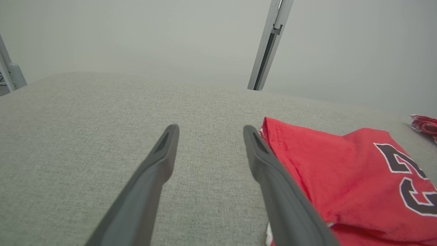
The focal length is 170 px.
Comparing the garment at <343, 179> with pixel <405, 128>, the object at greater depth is pixel <405, 128>.
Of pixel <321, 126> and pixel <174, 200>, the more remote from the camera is pixel <321, 126>.
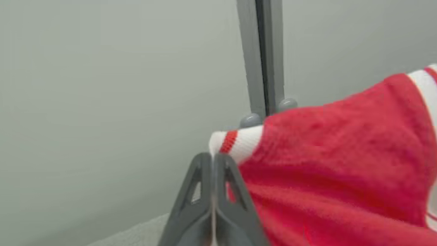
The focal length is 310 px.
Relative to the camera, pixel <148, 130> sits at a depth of 20 inches.
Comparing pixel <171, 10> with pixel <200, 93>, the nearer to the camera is pixel <171, 10>.
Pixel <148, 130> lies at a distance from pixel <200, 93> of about 4 inches.
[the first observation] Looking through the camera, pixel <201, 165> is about 8 inches away.
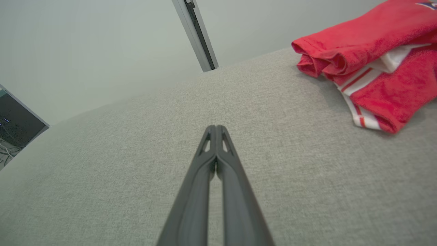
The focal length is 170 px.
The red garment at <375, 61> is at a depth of 6 inches.
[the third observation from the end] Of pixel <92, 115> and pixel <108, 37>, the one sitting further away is pixel <108, 37>.
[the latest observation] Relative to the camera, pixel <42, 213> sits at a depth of 8 inches.
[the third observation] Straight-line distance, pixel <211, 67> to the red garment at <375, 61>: 24 inches.
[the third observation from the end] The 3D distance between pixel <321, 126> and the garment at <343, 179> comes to 6 inches.
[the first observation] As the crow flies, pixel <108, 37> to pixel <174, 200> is 27 inches.
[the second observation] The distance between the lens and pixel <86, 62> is 17 inches.
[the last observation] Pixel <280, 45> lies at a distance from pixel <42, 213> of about 29 inches.
